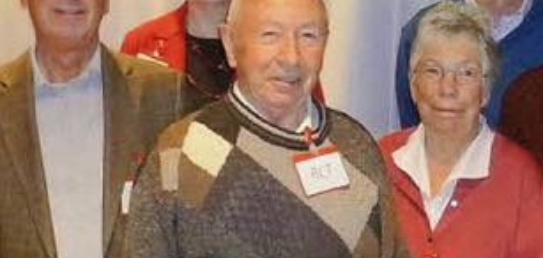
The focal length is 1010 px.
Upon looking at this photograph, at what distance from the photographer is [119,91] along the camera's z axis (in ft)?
8.09

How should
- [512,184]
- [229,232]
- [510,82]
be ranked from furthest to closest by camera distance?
1. [510,82]
2. [512,184]
3. [229,232]

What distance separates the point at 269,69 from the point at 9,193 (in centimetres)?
74

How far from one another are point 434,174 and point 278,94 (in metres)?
0.55

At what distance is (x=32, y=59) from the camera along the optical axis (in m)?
2.49

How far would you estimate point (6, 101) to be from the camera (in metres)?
2.40

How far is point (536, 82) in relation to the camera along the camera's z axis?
8.29ft

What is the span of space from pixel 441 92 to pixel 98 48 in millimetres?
852

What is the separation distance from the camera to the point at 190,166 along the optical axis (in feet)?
6.53

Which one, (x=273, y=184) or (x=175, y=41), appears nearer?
(x=273, y=184)

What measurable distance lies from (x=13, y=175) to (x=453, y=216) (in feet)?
3.34

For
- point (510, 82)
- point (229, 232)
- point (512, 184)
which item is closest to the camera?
point (229, 232)

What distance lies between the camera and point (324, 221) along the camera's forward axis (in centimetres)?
199

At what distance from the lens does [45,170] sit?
7.86 feet

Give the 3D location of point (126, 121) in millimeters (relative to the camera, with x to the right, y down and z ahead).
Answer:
(-346, -19, 2439)

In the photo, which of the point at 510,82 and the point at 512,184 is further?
the point at 510,82

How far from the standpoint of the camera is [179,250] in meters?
1.99

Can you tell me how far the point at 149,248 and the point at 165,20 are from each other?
126cm

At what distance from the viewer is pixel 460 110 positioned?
2325mm

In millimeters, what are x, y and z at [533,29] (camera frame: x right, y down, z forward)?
(785, -300, 3010)

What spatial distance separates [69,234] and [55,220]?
47 mm

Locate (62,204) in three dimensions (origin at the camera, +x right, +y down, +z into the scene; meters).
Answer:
(-0.49, 0.18, 2.40)

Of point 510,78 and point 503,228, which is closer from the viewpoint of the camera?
point 503,228
